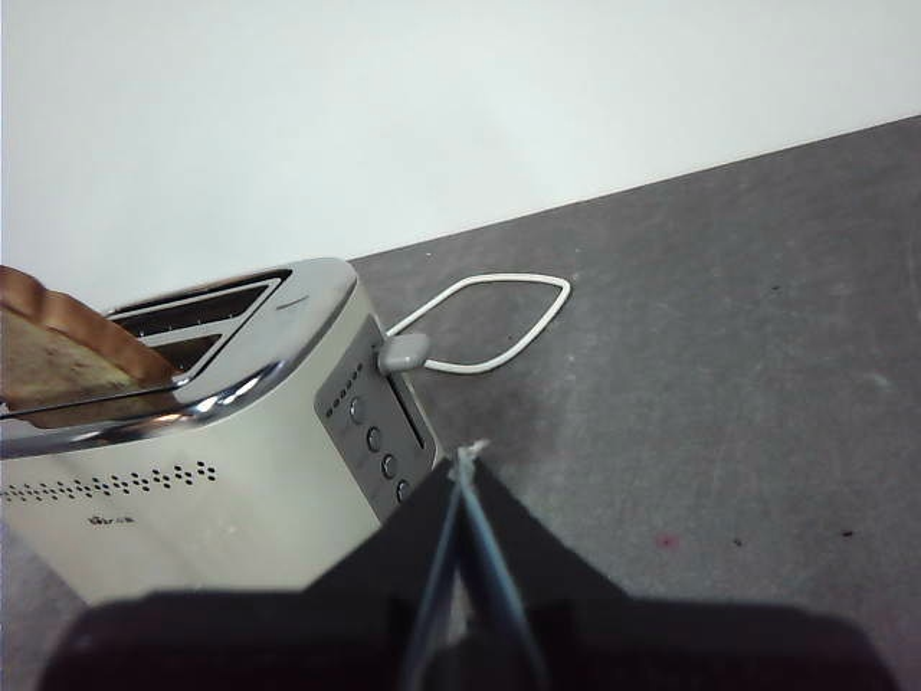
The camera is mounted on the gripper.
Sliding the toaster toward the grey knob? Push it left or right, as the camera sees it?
Right
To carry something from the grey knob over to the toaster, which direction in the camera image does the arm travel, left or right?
Left
